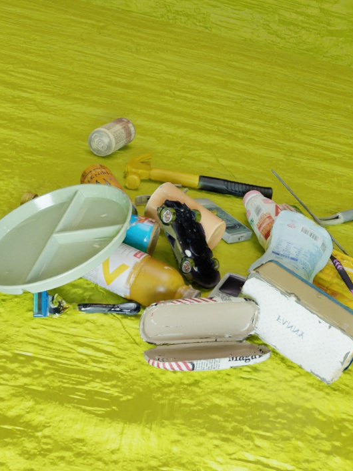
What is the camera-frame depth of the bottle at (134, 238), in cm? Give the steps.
Edges: (26, 192), (156, 244)
Real size across the line of sight: about 21.7 cm
Size in the image = sqrt((156 - 26)^2 + (244 - 192)^2) = 140 px
Focal length: about 610 px
Distance from the camera = focal length * real size / size in the image = 610 * 21.7 / 140 = 94.5 cm
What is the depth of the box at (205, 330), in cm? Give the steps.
Edges: (143, 357), (269, 349)
Real size across the line of sight: about 15.5 cm
Size in the image = sqrt((269 - 143)^2 + (357 - 349)^2) = 126 px
Distance from the camera = focal length * real size / size in the image = 610 * 15.5 / 126 = 75.0 cm
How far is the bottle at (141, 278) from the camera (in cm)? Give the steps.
Edges: (83, 276), (199, 295)
Real size across the line of sight: about 16.1 cm
Size in the image = sqrt((199 - 83)^2 + (295 - 276)^2) = 118 px
Distance from the camera = focal length * real size / size in the image = 610 * 16.1 / 118 = 83.2 cm
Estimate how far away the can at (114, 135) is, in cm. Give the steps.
Edges: (89, 148), (134, 127)
Real size across the line of sight: about 10.5 cm
Size in the image = sqrt((134 - 89)^2 + (148 - 127)^2) = 50 px
Distance from the camera = focal length * real size / size in the image = 610 * 10.5 / 50 = 128.1 cm
